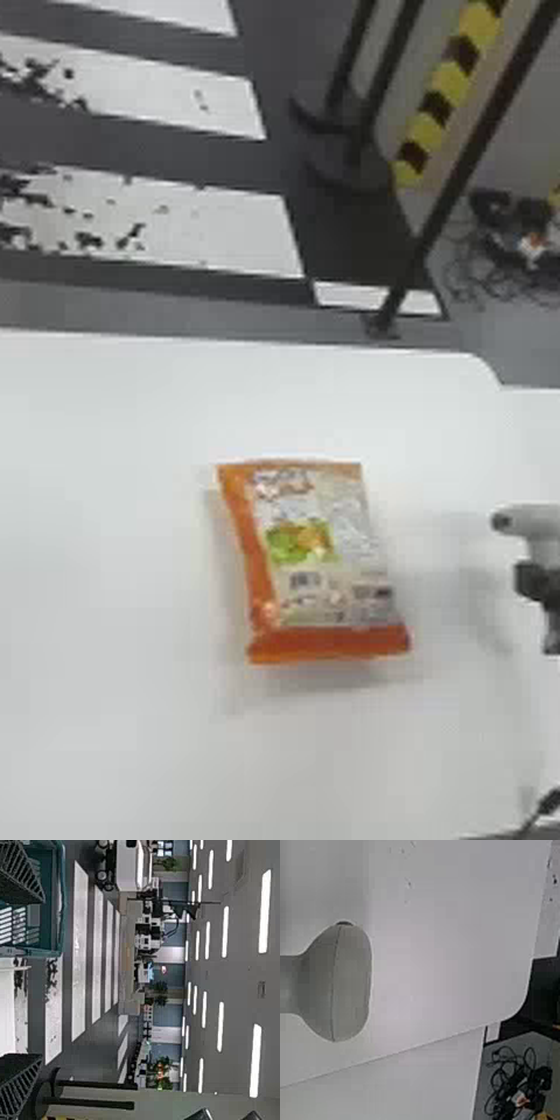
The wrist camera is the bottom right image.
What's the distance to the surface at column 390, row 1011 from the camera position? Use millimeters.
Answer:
335 millimeters
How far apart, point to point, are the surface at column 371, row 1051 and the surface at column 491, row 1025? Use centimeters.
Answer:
150.3 centimeters
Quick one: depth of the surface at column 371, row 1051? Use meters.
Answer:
0.333 meters
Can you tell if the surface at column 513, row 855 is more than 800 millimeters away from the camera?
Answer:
No
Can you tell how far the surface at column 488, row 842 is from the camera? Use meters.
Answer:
0.358 meters
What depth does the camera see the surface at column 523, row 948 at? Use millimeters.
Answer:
450 millimeters
